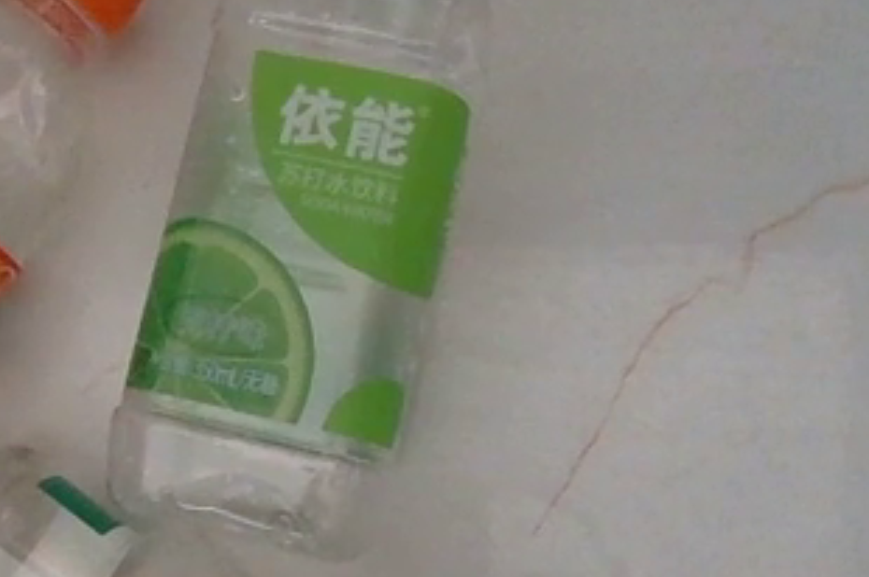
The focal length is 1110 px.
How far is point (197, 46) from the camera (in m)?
0.275
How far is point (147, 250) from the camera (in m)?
0.273
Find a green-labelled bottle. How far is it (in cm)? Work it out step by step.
Position in the image: (298, 225)
Edge pixels: (188, 137), (456, 206)
Size in pixels = √((456 − 188)² + (206 − 137)²) = 277 px
Actual size ≈ 5.6 cm
Depth = focal length × actual size / size in pixels = 1110 × 5.6 / 277 = 22.4 cm
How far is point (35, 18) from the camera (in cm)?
24.5
